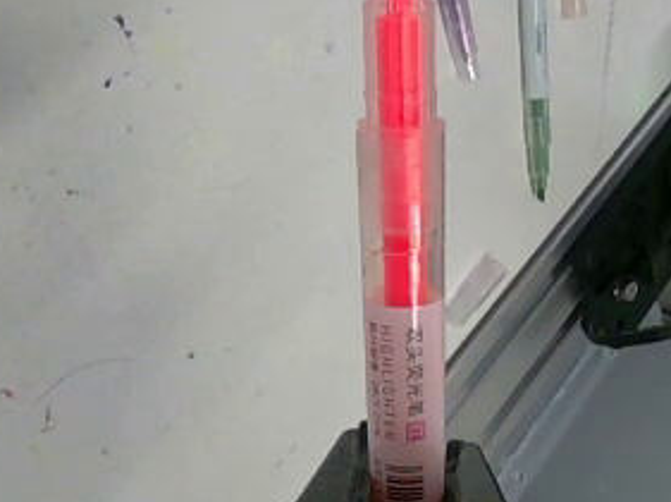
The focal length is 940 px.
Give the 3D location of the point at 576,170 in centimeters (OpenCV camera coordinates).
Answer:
(11.3, -3.7, 43.1)

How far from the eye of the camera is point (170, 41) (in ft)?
0.921

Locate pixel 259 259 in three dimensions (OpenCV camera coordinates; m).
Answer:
(-0.024, 0.003, 0.311)

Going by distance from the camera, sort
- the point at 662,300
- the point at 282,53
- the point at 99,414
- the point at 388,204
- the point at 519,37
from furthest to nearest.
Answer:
the point at 662,300, the point at 519,37, the point at 282,53, the point at 99,414, the point at 388,204

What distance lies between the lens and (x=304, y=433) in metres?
0.334

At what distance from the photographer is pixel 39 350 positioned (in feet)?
0.866

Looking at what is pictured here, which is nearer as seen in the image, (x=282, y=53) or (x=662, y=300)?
(x=282, y=53)

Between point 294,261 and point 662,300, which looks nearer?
point 294,261

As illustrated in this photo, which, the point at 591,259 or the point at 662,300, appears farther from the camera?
the point at 662,300

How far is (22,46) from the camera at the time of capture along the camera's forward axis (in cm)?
25.2

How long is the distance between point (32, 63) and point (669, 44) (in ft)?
1.114

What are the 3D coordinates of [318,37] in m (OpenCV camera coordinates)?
(-0.004, -0.069, 0.317)

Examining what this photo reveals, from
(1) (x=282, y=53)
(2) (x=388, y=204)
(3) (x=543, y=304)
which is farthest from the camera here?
(3) (x=543, y=304)

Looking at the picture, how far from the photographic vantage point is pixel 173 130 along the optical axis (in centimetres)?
28.5

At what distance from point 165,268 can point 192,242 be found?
0.012 meters

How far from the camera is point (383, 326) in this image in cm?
11.3

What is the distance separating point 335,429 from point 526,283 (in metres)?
0.122

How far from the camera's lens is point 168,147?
0.284m

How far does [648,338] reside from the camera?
47.1 cm

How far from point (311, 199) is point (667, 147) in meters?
0.230

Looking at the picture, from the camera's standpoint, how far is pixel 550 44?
404 mm

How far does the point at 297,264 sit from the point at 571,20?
0.595 ft
